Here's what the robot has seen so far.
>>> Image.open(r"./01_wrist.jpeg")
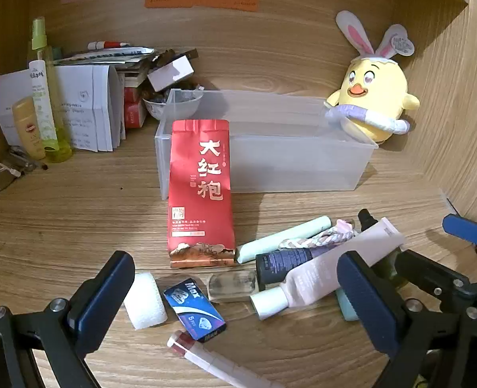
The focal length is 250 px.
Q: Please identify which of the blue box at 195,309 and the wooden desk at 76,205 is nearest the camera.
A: the blue box
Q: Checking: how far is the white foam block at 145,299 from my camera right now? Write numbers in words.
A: fourteen centimetres
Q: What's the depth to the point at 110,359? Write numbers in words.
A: thirteen centimetres
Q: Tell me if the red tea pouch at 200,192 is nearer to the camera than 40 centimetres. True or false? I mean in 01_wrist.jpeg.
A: true
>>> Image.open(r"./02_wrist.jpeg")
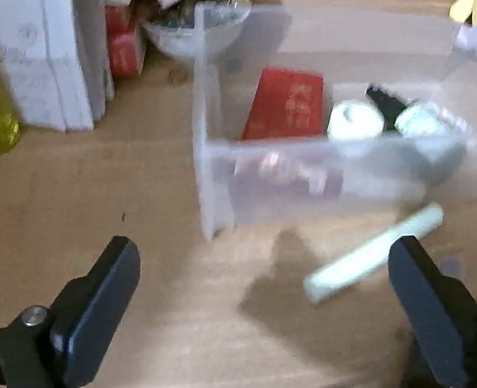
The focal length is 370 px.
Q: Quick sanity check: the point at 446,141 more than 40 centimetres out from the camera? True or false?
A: false
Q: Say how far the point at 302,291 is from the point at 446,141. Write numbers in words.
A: twelve centimetres
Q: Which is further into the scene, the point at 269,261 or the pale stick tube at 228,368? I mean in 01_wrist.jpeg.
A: the point at 269,261
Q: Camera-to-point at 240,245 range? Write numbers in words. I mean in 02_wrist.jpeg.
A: twenty-two centimetres
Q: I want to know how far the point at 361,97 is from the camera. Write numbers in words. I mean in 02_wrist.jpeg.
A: thirty-one centimetres
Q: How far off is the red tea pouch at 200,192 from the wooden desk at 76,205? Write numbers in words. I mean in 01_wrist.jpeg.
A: sixteen centimetres
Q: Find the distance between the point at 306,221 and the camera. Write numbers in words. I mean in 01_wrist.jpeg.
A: twenty-six centimetres
